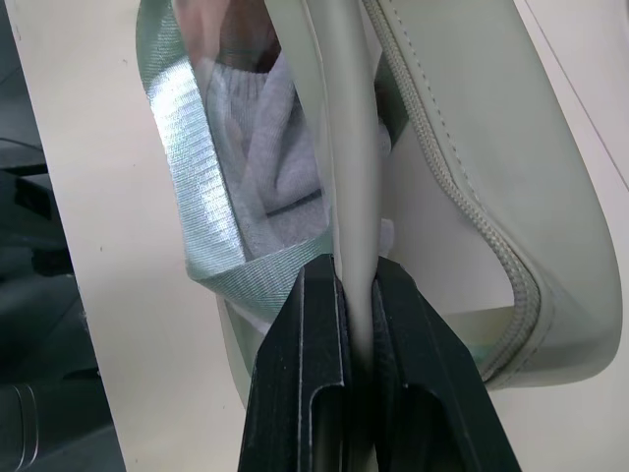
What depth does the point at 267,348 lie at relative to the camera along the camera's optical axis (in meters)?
0.063

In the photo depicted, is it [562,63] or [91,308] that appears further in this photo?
[562,63]

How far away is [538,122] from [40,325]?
3.166 feet

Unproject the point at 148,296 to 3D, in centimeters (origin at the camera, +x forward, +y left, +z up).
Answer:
(20.3, 8.4, -3.2)

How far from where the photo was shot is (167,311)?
20.2cm

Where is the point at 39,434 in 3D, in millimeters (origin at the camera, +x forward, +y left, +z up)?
(355, 248, -183)

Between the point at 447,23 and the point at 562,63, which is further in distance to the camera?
the point at 562,63

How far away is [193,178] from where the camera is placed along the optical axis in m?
0.136

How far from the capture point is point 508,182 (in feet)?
0.277

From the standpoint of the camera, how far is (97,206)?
0.212 metres

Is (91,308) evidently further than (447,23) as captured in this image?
Yes

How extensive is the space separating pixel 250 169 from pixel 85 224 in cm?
11.7

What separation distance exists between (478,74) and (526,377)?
6.9 cm

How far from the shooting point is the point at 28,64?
227mm

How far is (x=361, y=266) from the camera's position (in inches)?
2.93

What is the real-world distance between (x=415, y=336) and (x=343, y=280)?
1.7cm

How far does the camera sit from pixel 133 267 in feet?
0.676

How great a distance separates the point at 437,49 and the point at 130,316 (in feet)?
0.606

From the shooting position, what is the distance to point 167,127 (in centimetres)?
14.4

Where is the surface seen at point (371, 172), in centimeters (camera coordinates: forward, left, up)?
(8.1, -1.3, 1.3)

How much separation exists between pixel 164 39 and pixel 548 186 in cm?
14.3

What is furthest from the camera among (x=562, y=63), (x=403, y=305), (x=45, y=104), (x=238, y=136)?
(x=562, y=63)

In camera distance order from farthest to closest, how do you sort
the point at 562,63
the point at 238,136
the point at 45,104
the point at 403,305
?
the point at 562,63 > the point at 45,104 > the point at 238,136 > the point at 403,305
